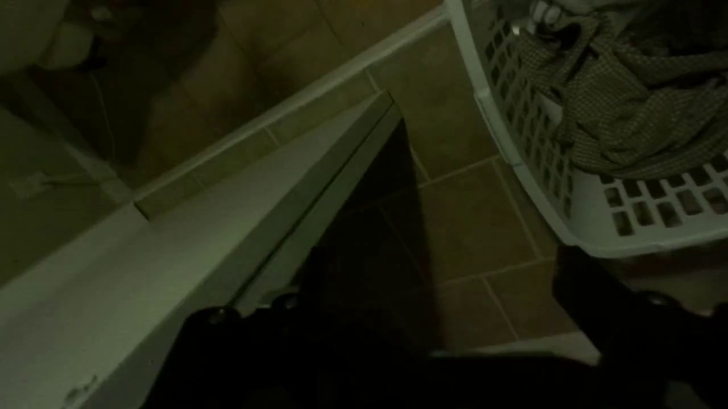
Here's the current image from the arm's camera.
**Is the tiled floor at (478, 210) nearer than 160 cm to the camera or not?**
yes

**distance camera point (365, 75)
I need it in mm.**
Its depth is about 934 mm.

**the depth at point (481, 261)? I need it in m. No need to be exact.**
Depth: 1.04 m.

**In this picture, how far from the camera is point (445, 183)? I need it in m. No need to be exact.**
About 0.96 m from the camera.

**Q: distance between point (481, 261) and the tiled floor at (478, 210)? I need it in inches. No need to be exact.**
6 in or so.

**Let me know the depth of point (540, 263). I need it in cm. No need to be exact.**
The depth is 101 cm.

